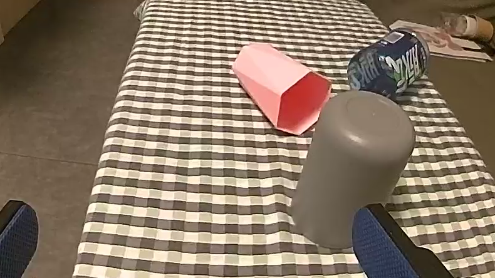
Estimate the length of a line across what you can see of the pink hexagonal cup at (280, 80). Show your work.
Actual size ~ 5.7 cm
Opposite edges: (262, 111), (293, 59)
Apparent size = sqrt((293 - 262)**2 + (111 - 59)**2) = 61 px
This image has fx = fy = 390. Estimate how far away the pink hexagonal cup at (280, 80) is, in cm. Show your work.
Depth = focal length * actual size / apparent size = 390 * 5.7 / 61 = 36.4 cm
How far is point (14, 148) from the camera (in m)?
1.038
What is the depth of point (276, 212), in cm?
28.9
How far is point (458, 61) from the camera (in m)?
0.946
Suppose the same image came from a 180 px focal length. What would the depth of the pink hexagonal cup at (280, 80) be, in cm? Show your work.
Depth = focal length * actual size / apparent size = 180 * 5.7 / 61 = 16.8 cm
